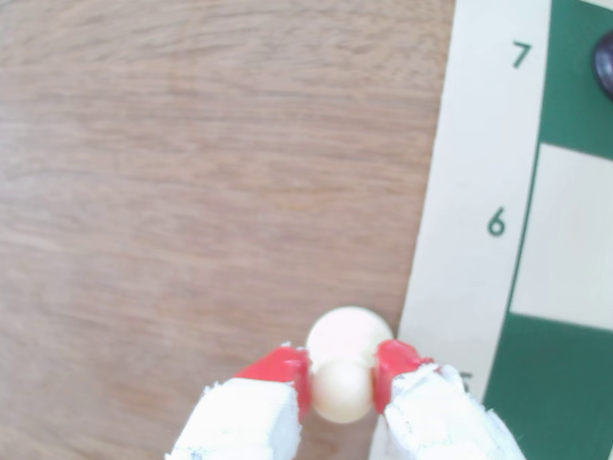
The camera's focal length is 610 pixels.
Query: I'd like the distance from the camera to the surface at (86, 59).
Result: In this image, the depth of the surface at (86, 59) is roughly 0.138 m.
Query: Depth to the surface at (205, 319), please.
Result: The picture puts the surface at (205, 319) at a depth of 0.137 m.
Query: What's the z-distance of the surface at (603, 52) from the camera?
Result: The surface at (603, 52) sits 0.113 m from the camera.
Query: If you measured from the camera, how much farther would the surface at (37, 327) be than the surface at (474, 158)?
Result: Relative to the surface at (474, 158), the surface at (37, 327) is further back by 0.020 m.
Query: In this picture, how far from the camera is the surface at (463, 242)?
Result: From the viewpoint of this photo, the surface at (463, 242) is 0.126 m away.
